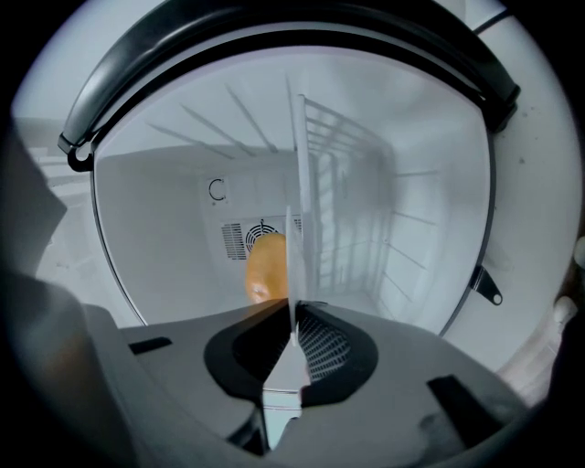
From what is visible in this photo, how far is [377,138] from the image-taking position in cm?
15.5

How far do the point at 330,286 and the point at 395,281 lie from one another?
154 mm

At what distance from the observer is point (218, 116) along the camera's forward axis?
92mm

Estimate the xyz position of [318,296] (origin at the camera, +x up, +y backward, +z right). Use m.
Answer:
(-0.169, -0.331, 0.065)

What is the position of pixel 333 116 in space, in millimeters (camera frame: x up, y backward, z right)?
(114, -110, 40)

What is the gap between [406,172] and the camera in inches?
6.67

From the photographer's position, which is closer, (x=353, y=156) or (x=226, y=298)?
(x=353, y=156)

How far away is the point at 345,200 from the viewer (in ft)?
0.867

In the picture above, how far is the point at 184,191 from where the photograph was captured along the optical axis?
21.4cm

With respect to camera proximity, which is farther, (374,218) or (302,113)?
(374,218)

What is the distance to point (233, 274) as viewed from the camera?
324 millimetres

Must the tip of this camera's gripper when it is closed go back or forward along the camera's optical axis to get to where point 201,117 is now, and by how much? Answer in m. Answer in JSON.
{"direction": "back", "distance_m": 0.021}

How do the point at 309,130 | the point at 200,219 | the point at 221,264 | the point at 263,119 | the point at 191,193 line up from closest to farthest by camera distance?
the point at 263,119
the point at 309,130
the point at 191,193
the point at 200,219
the point at 221,264

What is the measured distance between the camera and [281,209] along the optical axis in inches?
10.71

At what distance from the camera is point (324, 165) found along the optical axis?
247 mm

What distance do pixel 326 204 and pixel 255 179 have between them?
0.150 metres

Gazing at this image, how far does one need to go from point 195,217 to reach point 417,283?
0.418 m

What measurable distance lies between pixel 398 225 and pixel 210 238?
38.7 centimetres

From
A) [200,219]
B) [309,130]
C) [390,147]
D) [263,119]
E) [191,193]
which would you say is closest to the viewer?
[263,119]

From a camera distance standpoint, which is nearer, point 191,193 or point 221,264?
point 191,193

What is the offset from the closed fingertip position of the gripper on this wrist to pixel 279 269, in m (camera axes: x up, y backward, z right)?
(0.014, -0.031, -0.007)

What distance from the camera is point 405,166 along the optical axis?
0.553ft

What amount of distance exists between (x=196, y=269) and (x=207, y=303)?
0.277 feet

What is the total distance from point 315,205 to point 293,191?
2.03 inches

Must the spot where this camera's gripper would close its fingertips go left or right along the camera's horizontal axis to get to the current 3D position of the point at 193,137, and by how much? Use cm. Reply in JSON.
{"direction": "left", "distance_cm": 10.4}

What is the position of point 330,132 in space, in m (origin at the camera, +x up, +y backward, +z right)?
(0.123, -0.147, 0.046)

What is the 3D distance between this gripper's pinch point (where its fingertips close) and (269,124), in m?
0.169
